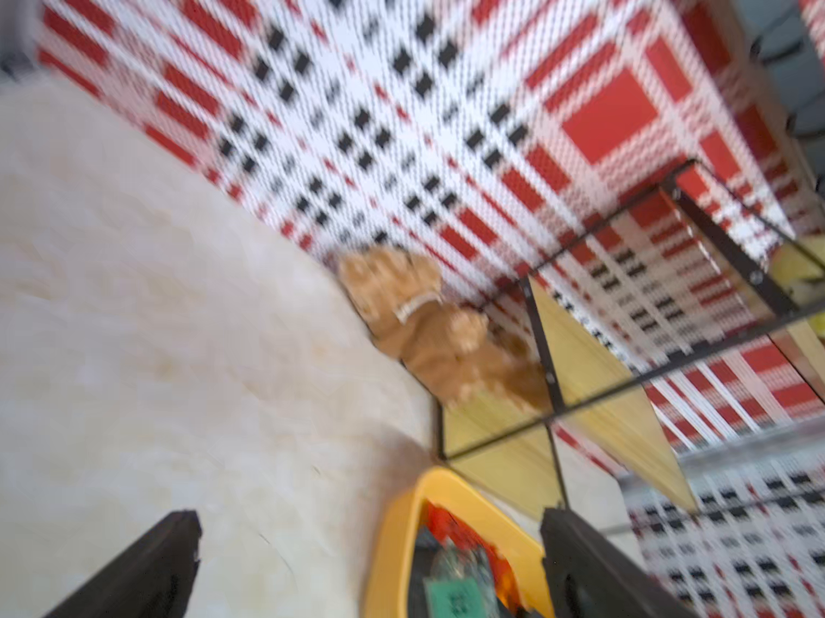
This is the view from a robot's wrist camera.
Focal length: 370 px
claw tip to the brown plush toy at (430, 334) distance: 33.4 cm.
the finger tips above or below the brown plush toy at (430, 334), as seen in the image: Below.
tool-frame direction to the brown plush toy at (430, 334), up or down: Down.
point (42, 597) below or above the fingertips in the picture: Below.
